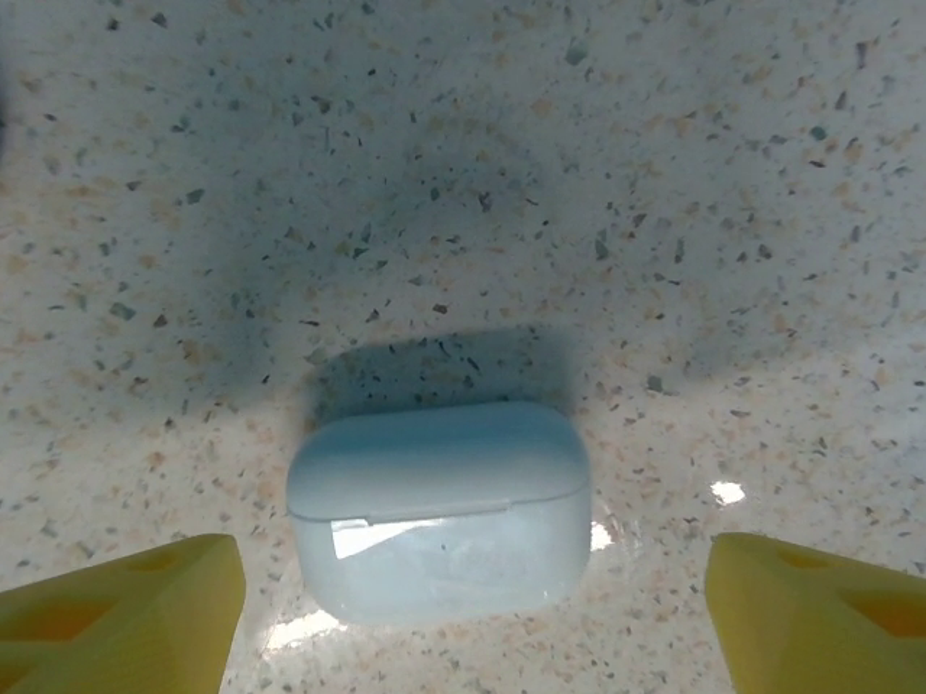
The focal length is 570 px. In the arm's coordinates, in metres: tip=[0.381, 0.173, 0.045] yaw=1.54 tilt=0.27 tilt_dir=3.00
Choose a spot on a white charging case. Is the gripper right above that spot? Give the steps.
White charging case: pixel (431, 513)
Spot straight below the gripper: (470, 527)
Offset right in the image: about -0.007 m
Offset up in the image: about 0.003 m
Image right, in the arm's axes = (cos(yaw), sin(yaw)) = (cos(1.54), sin(1.54)) = (0.031, 1.000)
Image up, in the arm's axes = (-sin(yaw), cos(yaw)) = (-1.000, 0.031)
Move = offset right * image right + offset up * image up = -0.007 * (0.031, 1.000) + 0.003 * (-1.000, 0.031) = (-0.003, -0.007) m
Target = tip + move = (0.381, 0.173) + (-0.003, -0.007) = (0.378, 0.166) m
Distance to move = sqrt((-0.003)^2 + (-0.007)^2) = 0.008 m
Lined up (within 0.02 m)? 0.008 < 0.02, so yes
